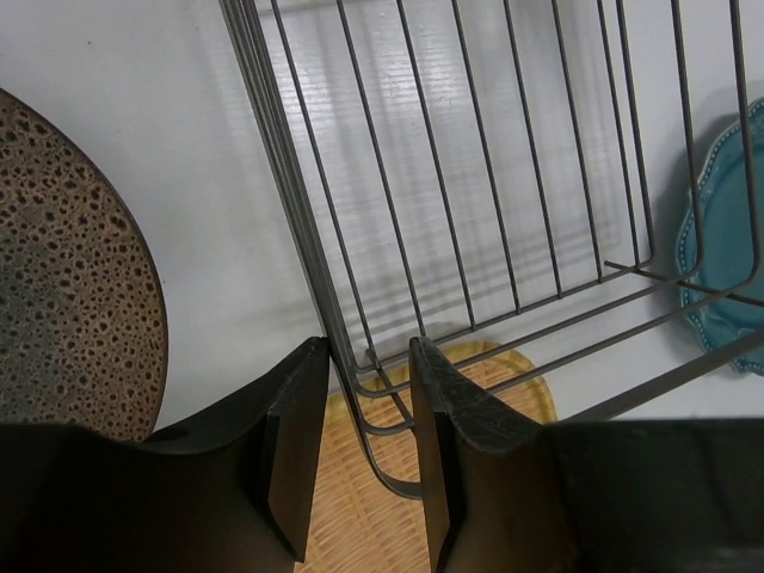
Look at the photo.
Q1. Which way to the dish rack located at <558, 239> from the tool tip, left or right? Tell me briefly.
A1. Right for the dish rack.

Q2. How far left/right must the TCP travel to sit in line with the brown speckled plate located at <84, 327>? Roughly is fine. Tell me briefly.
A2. Roughly 134 mm left.

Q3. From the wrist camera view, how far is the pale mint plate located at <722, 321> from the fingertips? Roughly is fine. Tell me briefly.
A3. It's 320 mm.

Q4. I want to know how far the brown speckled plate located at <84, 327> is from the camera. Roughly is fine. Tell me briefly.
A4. 215 mm from the camera.

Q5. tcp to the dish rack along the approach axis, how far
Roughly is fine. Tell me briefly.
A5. 132 mm in the pointing direction.

